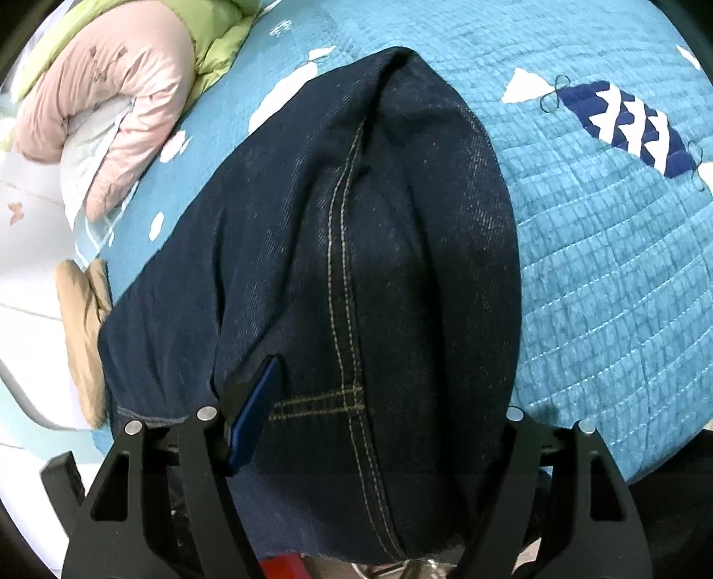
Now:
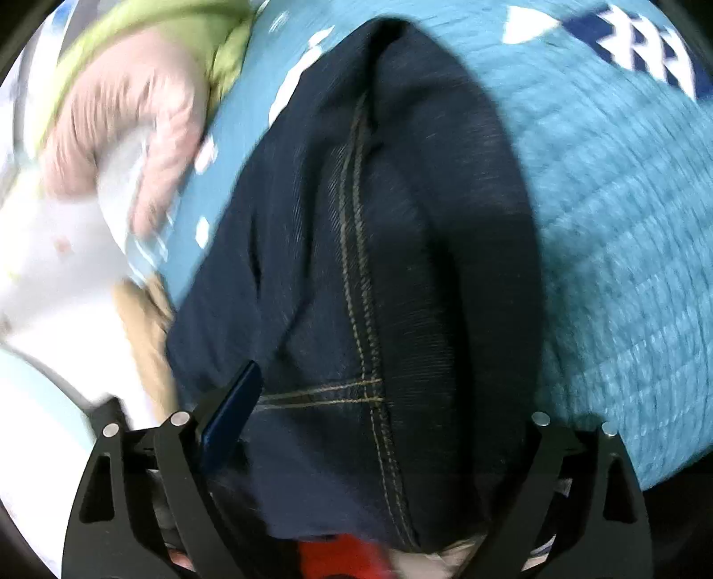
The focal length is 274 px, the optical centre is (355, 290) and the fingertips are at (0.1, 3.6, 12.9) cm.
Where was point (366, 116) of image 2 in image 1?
[360, 140]
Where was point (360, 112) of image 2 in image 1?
[358, 135]
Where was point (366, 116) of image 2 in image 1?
[361, 139]
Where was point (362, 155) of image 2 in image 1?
[351, 176]
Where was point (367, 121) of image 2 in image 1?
[360, 144]
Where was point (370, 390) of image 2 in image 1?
[351, 399]
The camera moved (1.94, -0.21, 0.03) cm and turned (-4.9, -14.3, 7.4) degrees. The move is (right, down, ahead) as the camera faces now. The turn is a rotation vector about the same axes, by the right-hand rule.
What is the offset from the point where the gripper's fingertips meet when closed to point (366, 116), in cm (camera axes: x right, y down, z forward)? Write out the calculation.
Same point in image 1: (360, 140)
Lens distortion: large, but it has little effect on this depth
With the camera's turn undone = (360, 140) rotated by (4.9, 14.3, -7.4) degrees = (409, 99)
Parallax in x = 409 - 366 = 43 px
Pixels from centre = 409 - 355 = 54 px
Depth = (focal length * move right - pixels from centre * move ahead) / parallax = (274 * 1.94 - 54 * 0.03) / 43 = (531.56 - 1.62) / 43 = 529.94 / 43 = 12.3 cm
Right of the camera ~ 0.6 cm
Down from the camera ~ -9.1 cm
Offset = (right, down, depth) - fingertips = (0.6, -9.1, 12.3) - (0.1, 3.6, 12.9) = (0.5, -12.7, -0.6) cm
Is that point where the fingertips would close? no
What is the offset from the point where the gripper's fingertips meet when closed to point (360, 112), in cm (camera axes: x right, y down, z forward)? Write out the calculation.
Same point in image 1: (358, 135)
Lens distortion: large, but it has little effect on this depth
With the camera's turn undone = (358, 135) rotated by (4.9, 14.3, -7.4) degrees = (406, 94)
Parallax in x = 406 - 360 = 46 px
Pixels from centre = 406 - 355 = 51 px
Depth = (focal length * move right - pixels from centre * move ahead) / parallax = (274 * 1.94 - 51 * 0.03) / 46 = (531.56 - 1.53) / 46 = 530.03 / 46 = 11.5 cm
Right of the camera ~ 0.2 cm
Down from the camera ~ -8.8 cm
Offset = (right, down, depth) - fingertips = (0.2, -8.8, 11.5) - (0.1, 3.6, 12.9) = (0.1, -12.4, -1.4) cm
Is that point where the fingertips would close? no
